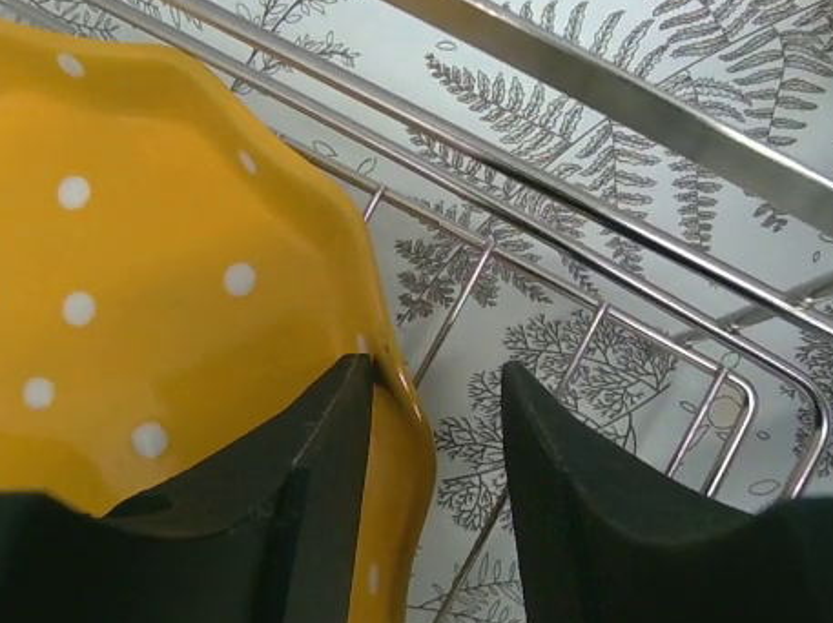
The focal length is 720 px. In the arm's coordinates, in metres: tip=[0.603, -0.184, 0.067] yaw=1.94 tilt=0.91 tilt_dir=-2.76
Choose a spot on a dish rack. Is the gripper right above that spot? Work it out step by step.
Dish rack: at (462, 15)
Spot straight below the gripper: (436, 359)
Gap right in the image ≈ 0.006 m
Gap up in the image ≈ 0.049 m
Image right, in the arm's axes = (cos(yaw), sin(yaw)) = (cos(1.94), sin(1.94)) = (-0.361, 0.933)
Image up, in the arm's axes = (-sin(yaw), cos(yaw)) = (-0.933, -0.361)
Move = gap right × image right + gap up × image up = 0.006 × (-0.361, 0.933) + 0.049 × (-0.933, -0.361) = (-0.048, -0.012) m
Goal = tip + move = (0.603, -0.184) + (-0.048, -0.012) = (0.555, -0.196) m
Length of the move = √((-0.048)² + (-0.012)²) = 0.049 m
Lined up (within 0.02 m)? 0.049 ≥ 0.02, so no
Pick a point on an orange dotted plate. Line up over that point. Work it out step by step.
Orange dotted plate: at (117, 275)
Spot straight below the gripper: (436, 359)
Gap right in the image ≈ -0.071 m
Gap up in the image ≈ 0.021 m
Image right, in the arm's axes = (cos(yaw), sin(yaw)) = (cos(1.94), sin(1.94)) = (-0.361, 0.933)
Image up, in the arm's axes = (-sin(yaw), cos(yaw)) = (-0.933, -0.361)
Move = gap right × image right + gap up × image up = -0.071 × (-0.361, 0.933) + 0.021 × (-0.933, -0.361) = (0.006, -0.074) m
Goal = tip + move = (0.603, -0.184) + (0.006, -0.074) = (0.609, -0.258) m
Length of the move = √(0.006² + (-0.074)²) = 0.074 m
Lined up before the move (within 0.02 m)? 0.074 ≥ 0.02, so no
